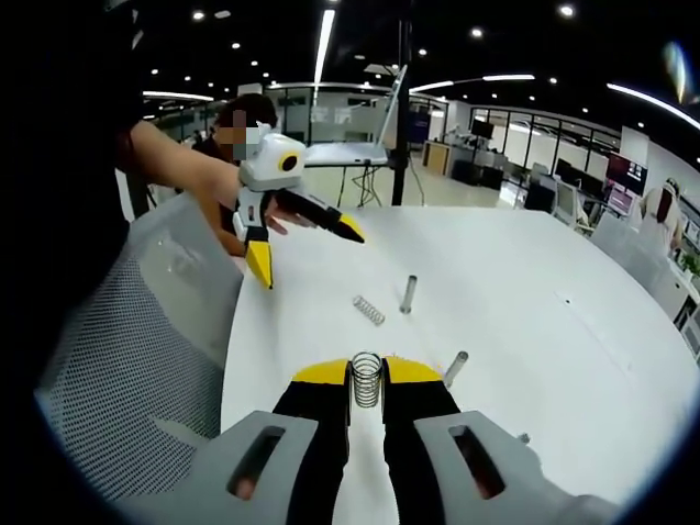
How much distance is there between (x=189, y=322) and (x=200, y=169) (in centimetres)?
20.1

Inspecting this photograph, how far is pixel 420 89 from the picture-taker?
4619 mm

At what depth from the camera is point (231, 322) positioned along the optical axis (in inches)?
11.69

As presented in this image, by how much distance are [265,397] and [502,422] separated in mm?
250

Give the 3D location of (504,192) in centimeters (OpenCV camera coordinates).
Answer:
(351.1, -158.3, 428.9)

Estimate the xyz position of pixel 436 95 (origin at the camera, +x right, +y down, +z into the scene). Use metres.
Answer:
(2.232, -4.397, 4.643)

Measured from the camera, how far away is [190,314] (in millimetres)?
229

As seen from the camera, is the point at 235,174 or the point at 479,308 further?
the point at 479,308

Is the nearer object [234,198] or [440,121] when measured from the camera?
[234,198]

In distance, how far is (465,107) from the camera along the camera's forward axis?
463.2 centimetres

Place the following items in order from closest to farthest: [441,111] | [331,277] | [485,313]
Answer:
[485,313] → [331,277] → [441,111]

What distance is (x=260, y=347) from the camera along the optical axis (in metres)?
0.251

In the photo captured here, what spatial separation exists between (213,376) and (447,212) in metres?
0.703

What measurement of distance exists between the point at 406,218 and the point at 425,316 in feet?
1.161

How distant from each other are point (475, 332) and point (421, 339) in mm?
82

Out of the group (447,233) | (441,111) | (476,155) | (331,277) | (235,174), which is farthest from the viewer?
(441,111)

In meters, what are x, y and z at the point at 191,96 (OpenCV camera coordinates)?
(-3.847, -3.926, 3.494)

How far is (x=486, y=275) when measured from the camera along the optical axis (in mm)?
389

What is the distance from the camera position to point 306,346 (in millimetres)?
259

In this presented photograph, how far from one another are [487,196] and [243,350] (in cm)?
490.7

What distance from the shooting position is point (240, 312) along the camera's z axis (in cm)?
29.6

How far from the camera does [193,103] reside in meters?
3.611

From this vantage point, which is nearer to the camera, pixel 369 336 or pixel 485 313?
pixel 369 336
